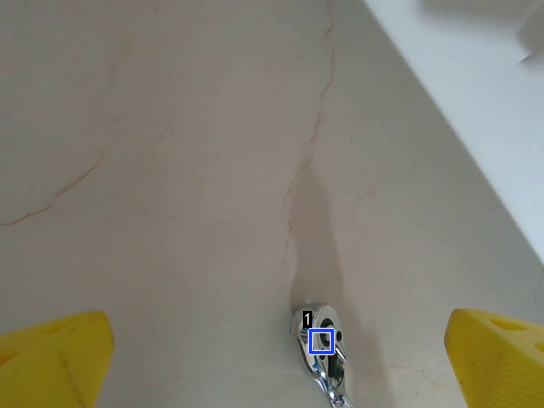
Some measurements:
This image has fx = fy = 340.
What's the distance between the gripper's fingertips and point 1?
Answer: Distance from the claw tips to point 1 is estimated at 3.1 inches.
